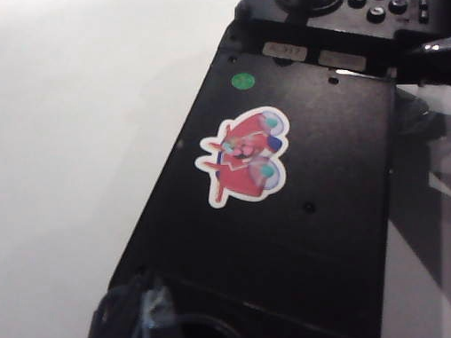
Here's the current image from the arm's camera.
Quick one: is the cartoon sticker at pixel x=245, y=169 leftward of the tool tip? (Y/N) -> N
Give the along-axis distance from the fingertip plane to the cartoon sticker at pixel x=245, y=169. Report lengths in m. -> 0.059
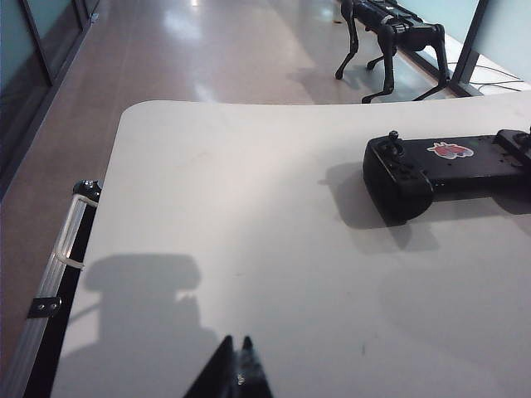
Quick one: is the red cartoon sticker at pixel x=449, y=151 leftward of the tool tip? (Y/N) -> N
Give the along-axis distance from the fingertip plane to the red cartoon sticker at pixel x=449, y=151. Report lengths in m. -> 0.337
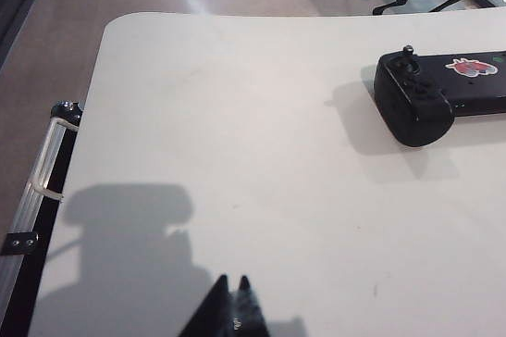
Quick one: is the cartoon sticker at pixel x=471, y=68 leftward of the tool tip? (Y/N) -> N
Give the along-axis distance from the fingertip plane to the cartoon sticker at pixel x=471, y=68. Report lengths in m. -> 0.336
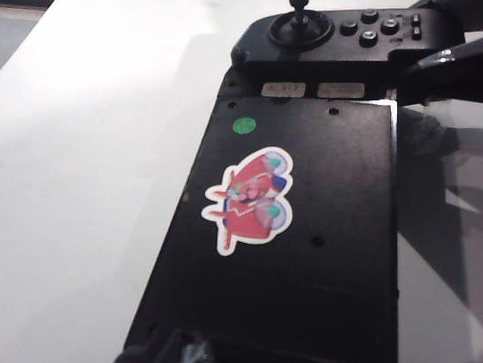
Quick one: is the cartoon sticker at pixel x=250, y=211 leftward of the tool tip? (Y/N) -> N
Give the along-axis distance from the fingertip plane to the cartoon sticker at pixel x=250, y=211. Report lengths in m. -> 0.061
